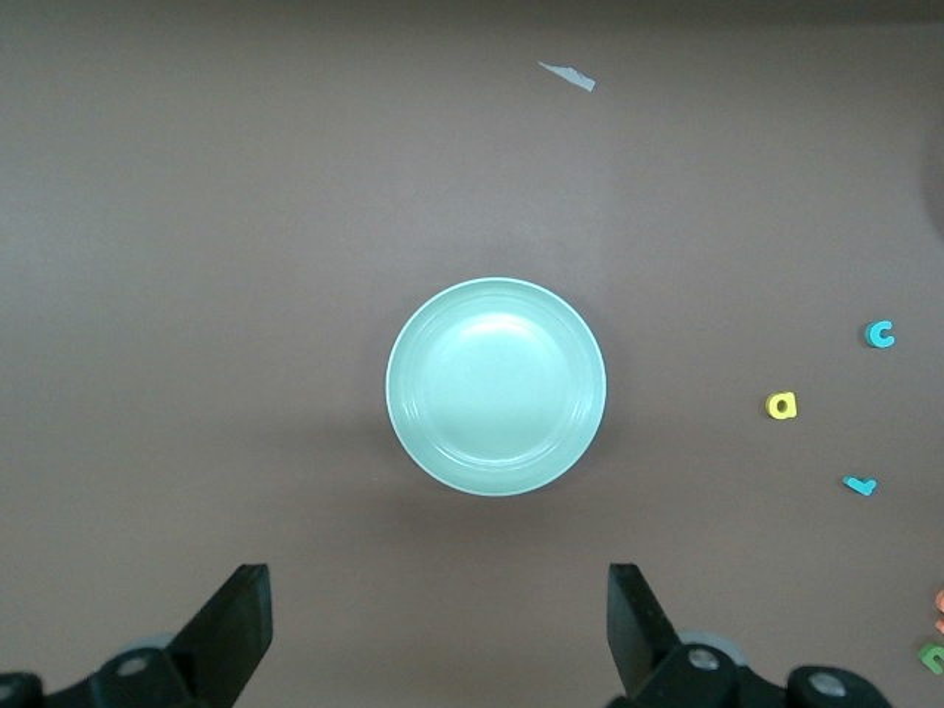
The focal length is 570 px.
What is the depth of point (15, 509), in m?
0.552
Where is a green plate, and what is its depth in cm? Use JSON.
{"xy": [496, 375], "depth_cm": 53.3}
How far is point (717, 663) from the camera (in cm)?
10.2
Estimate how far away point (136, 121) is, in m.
0.528
